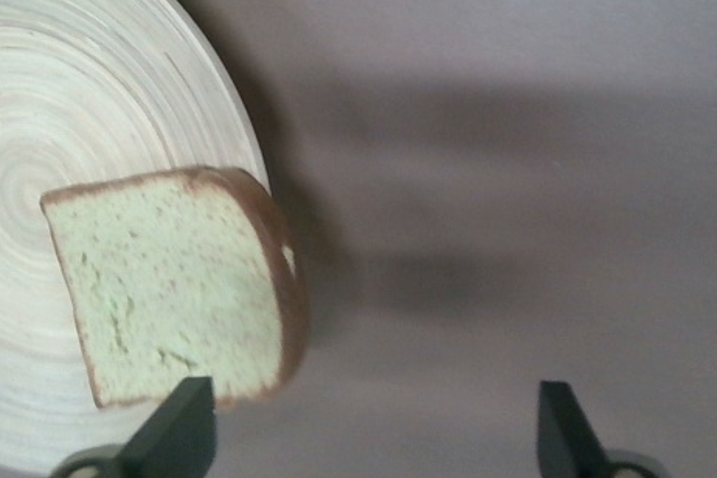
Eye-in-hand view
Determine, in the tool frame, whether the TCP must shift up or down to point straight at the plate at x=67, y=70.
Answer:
Up.
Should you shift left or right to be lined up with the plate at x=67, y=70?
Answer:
Left.
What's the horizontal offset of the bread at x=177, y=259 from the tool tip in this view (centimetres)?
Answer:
Left: 9.8 cm.
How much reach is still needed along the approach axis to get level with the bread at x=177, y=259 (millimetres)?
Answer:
109 mm.
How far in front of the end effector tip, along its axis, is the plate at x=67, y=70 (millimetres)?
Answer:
147 mm.
